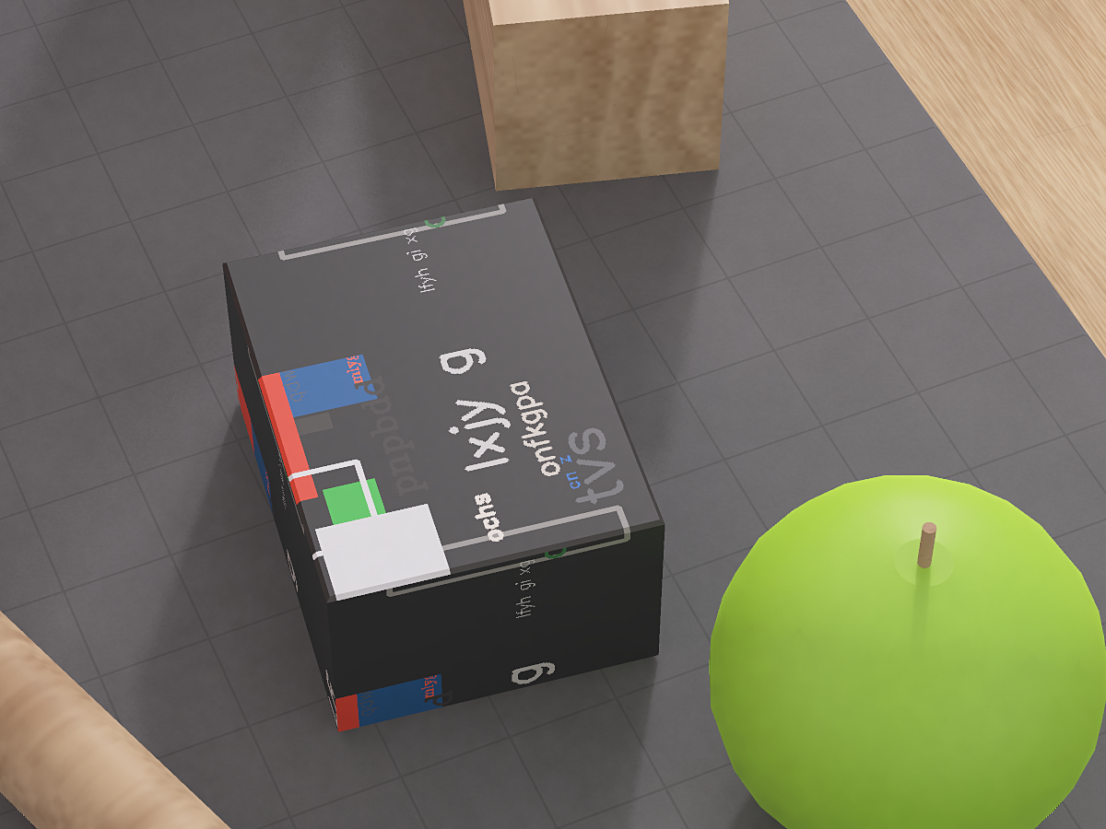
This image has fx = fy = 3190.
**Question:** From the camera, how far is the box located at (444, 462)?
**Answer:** ~61.1 centimetres

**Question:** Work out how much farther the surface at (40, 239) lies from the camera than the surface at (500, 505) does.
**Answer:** ~10.3 centimetres

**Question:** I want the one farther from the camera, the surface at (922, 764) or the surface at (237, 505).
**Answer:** the surface at (237, 505)

